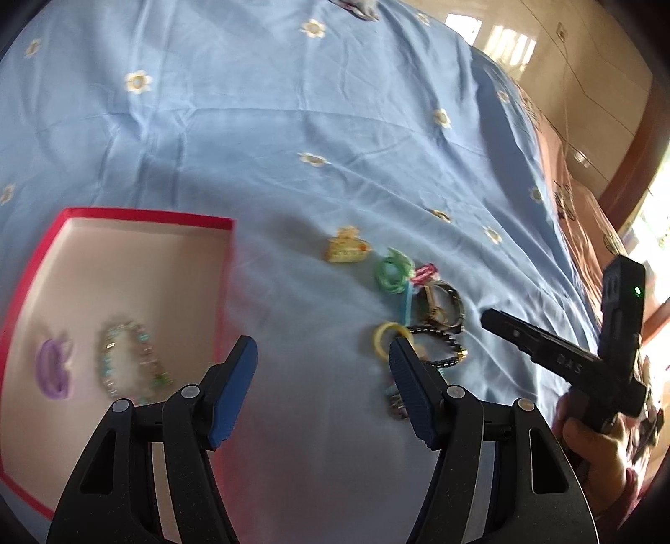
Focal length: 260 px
> Report the depth value at the point at x=277, y=412. A rough figure will do.
The depth is 16 centimetres.
> checking depth order, the point at x=207, y=174 or the point at x=319, y=96 nearer the camera?
That would be the point at x=207, y=174.
> Which is nearer in depth, the point at x=182, y=227 or the point at x=461, y=280?
The point at x=182, y=227 is nearer.
> What's the distance from my viewpoint to the point at x=493, y=147? A rough figure will do.
Roughly 50 centimetres from the viewpoint.
> What is the distance between the camera and the point at x=377, y=355? A rough figure will do.
The point at x=377, y=355 sits about 21 centimetres away.
